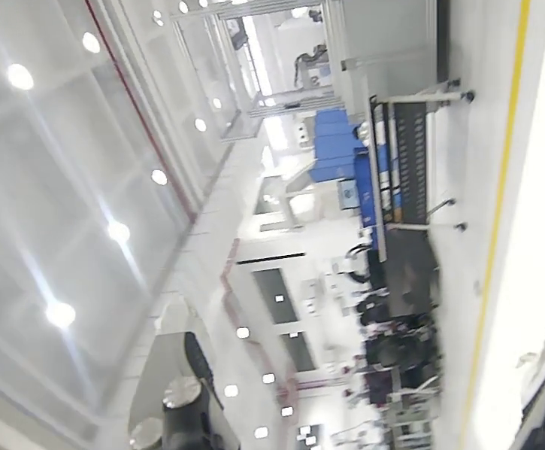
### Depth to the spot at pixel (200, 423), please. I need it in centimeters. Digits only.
9.2

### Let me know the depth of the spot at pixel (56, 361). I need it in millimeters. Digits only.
4114

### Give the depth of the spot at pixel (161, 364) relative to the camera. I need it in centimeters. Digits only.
11.3

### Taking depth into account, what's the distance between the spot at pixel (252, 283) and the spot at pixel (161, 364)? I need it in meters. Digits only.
6.807

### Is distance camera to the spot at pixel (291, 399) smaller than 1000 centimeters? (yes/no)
yes

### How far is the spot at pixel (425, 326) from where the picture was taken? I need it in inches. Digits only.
181.7

